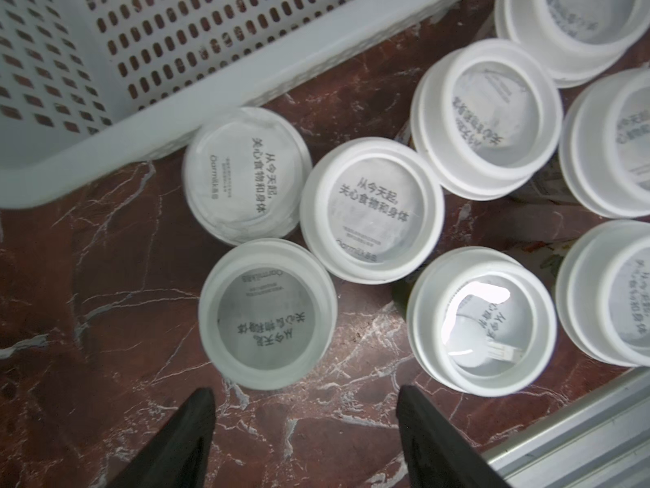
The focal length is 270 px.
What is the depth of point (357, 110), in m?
0.207
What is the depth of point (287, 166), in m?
0.153
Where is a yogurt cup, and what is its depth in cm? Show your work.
Position in the image: (269, 302)
Edge pixels: (200, 300), (334, 328)
Span in pixels = √((334 − 200)² + (328 − 300)²) = 137 px
Actual span ≈ 6.7 cm
Depth = focal length × actual span ÷ span in pixels = 270 × 6.7 ÷ 137 = 13.2 cm
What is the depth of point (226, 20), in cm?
19.6
